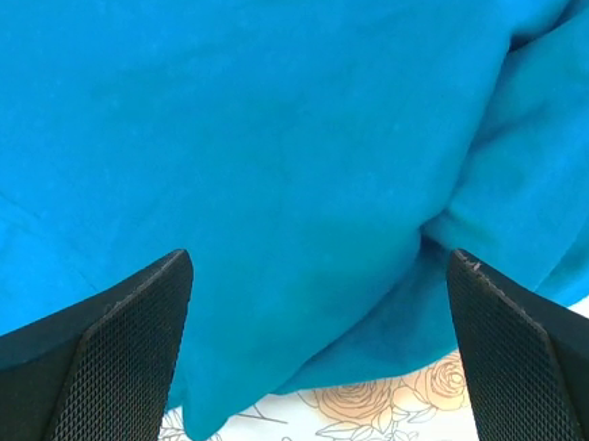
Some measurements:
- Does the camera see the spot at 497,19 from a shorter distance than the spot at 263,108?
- yep
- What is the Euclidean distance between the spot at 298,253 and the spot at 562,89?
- 0.103 metres or so.
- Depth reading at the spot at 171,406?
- 0.235 metres from the camera.
